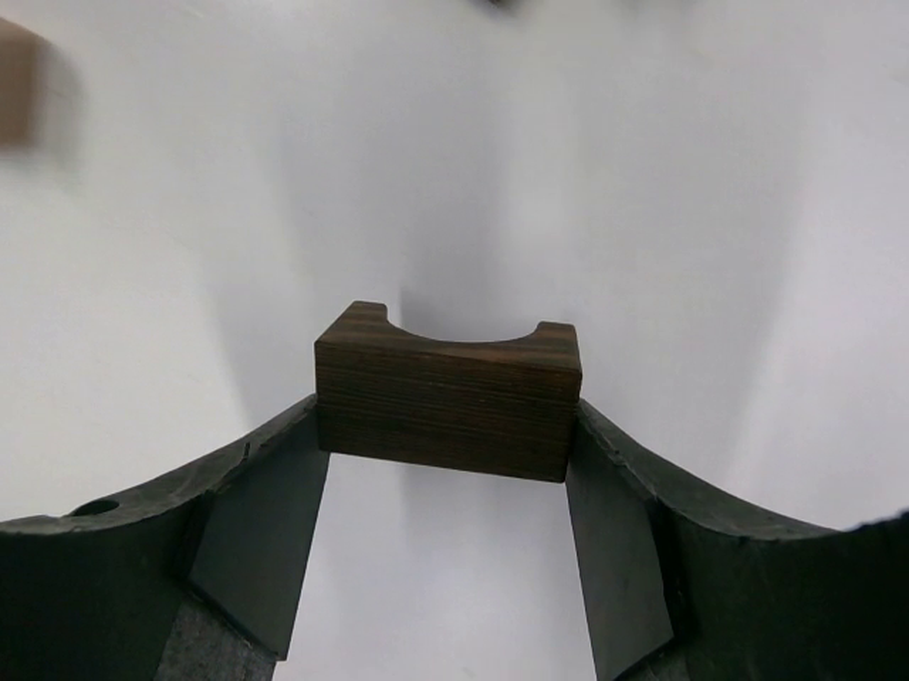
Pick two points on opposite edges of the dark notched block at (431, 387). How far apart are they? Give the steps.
Physical span ≈ 6.2 cm
Edges: (317, 374), (576, 404)
Span in the image = √((576 − 317)² + (404 − 374)²) = 261 px
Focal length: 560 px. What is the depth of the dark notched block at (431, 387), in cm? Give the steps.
Distance from the camera = focal length × physical span / span in the image = 560 × 6.2 / 261 = 13.3 cm
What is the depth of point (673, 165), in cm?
15.9
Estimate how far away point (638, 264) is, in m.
0.17
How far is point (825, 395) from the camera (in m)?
0.20
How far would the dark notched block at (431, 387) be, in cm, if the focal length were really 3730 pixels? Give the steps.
Distance from the camera = focal length × physical span / span in the image = 3730 × 6.2 / 261 = 88.6 cm
